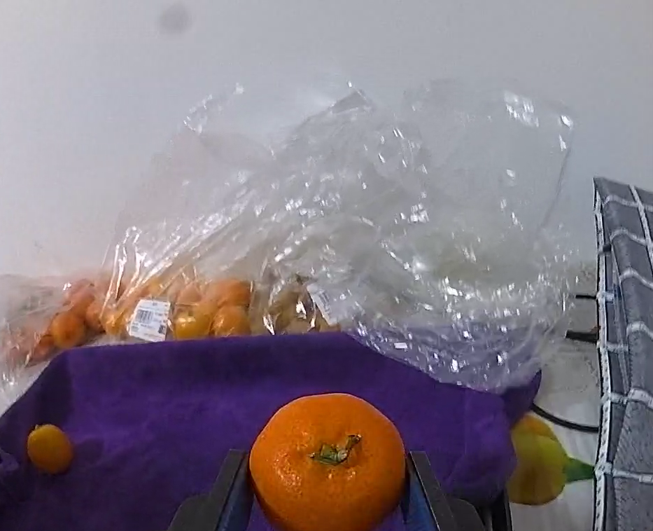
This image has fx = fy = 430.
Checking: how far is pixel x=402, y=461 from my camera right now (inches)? 4.0 in
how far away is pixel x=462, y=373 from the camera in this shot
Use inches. 8.5 in
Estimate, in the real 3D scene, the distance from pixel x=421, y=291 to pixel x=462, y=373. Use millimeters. 74 mm
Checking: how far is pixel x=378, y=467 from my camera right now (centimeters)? 9.6 cm
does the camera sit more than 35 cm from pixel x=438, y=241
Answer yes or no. no
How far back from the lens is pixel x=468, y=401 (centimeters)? 20.6 cm
